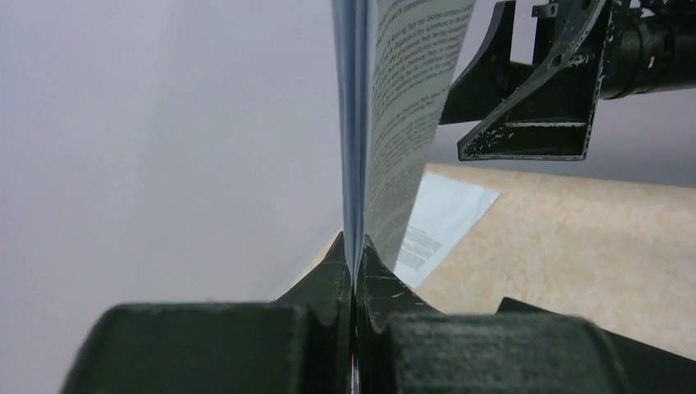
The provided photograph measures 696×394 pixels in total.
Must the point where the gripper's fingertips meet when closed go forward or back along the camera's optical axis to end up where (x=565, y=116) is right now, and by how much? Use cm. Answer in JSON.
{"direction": "forward", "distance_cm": 8.1}

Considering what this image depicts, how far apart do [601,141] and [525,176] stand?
155 mm

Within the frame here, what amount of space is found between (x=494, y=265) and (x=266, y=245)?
44.3 cm

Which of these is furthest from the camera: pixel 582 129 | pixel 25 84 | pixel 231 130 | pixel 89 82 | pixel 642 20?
pixel 231 130

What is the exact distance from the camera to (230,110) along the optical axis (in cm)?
63.2

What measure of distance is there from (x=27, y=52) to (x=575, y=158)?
594mm

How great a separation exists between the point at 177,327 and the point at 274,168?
27.79 inches

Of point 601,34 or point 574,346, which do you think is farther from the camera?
point 601,34

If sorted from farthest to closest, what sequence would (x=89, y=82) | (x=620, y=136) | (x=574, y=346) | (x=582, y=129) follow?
(x=620, y=136) > (x=89, y=82) > (x=582, y=129) > (x=574, y=346)

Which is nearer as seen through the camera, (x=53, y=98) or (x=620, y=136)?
(x=53, y=98)

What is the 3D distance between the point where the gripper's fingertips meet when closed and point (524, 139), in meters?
0.156

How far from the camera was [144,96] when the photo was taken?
526mm

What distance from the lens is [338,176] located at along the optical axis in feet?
2.841

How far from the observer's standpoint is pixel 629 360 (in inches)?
17.69

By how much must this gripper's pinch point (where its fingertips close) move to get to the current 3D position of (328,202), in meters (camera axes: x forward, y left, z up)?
(0.702, 0.060, 0.007)

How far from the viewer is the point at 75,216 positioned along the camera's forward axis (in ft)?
1.588

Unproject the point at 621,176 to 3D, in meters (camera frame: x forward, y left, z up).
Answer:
(0.731, -0.559, 0.044)

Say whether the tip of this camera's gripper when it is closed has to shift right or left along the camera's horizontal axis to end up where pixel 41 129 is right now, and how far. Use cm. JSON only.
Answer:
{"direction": "left", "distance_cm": 39.6}

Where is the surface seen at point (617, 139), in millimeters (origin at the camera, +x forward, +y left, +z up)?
(692, -521, 114)

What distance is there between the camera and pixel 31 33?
0.425 metres

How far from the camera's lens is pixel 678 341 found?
451mm

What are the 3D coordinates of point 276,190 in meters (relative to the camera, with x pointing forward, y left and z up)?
(0.732, 0.160, 0.013)

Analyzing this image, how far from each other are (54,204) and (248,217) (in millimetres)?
298

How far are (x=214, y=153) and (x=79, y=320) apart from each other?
317 mm

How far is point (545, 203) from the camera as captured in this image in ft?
2.310

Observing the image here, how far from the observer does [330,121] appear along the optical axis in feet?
2.689

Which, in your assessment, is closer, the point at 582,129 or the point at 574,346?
the point at 574,346
